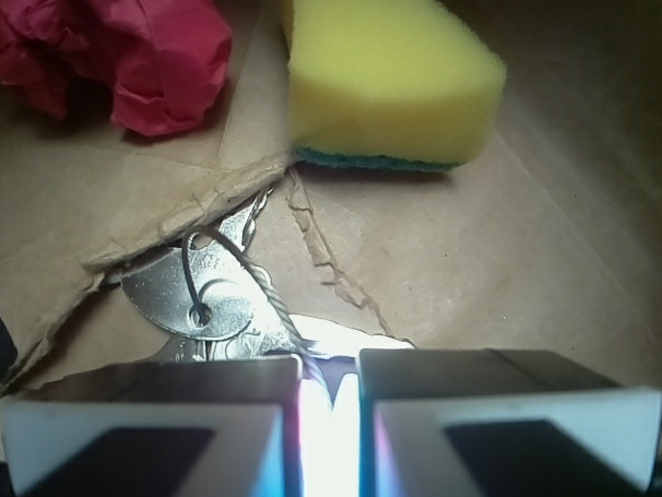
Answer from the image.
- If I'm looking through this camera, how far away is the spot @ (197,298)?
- About 3.4 inches.
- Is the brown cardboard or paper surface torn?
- Yes, it has ragged tears in it.
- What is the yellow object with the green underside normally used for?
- It is a sponge, normally used for scrubbing and washing dishes or surfaces.
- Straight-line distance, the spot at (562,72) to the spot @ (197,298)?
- About 4.6 inches.
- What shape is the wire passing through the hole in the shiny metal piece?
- A curved loop
